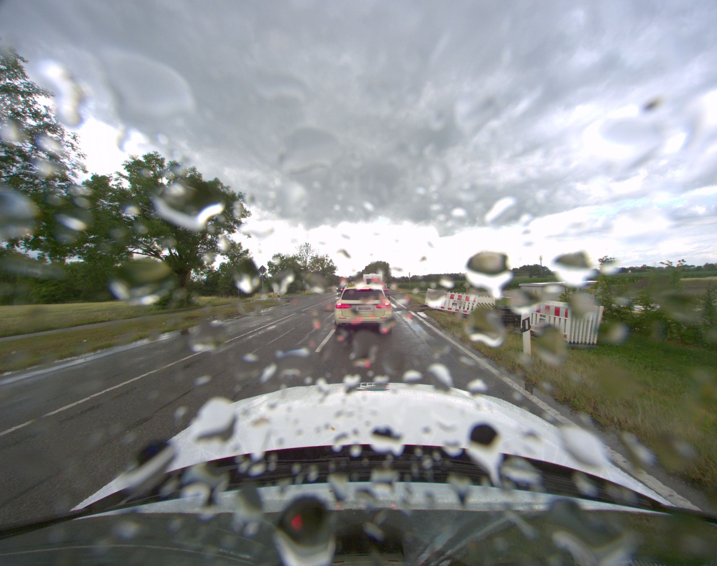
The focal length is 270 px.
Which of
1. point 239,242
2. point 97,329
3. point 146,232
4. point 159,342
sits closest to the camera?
point 159,342

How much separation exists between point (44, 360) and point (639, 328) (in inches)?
598

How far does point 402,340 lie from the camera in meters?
7.05

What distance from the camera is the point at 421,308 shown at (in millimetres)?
14918

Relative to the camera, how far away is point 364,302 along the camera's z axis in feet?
25.3

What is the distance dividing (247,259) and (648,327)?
2919 centimetres

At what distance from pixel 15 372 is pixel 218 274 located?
7108 cm

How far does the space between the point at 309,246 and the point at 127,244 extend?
46329mm

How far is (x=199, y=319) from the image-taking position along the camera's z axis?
48.4ft

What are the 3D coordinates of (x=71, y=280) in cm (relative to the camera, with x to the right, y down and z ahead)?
(-6872, -18, 6322)

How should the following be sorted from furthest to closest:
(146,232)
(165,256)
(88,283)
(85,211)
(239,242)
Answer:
(88,283) > (239,242) > (165,256) > (146,232) > (85,211)

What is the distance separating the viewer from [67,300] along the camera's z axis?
61.7 m

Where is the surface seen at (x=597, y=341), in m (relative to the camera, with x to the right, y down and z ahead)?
(6.51, 1.65, 7.48)

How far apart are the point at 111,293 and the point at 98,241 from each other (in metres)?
62.2

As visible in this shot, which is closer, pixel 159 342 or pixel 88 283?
pixel 159 342

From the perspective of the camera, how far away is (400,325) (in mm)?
9396

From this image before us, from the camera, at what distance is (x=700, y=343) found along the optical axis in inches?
239

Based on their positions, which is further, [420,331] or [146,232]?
[146,232]

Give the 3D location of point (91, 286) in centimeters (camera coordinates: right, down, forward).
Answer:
(-6013, 113, 5925)

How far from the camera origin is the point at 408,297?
28532mm

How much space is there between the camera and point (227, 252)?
28434 millimetres

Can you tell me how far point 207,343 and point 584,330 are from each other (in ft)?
33.4

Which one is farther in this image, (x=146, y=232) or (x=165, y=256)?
(x=165, y=256)
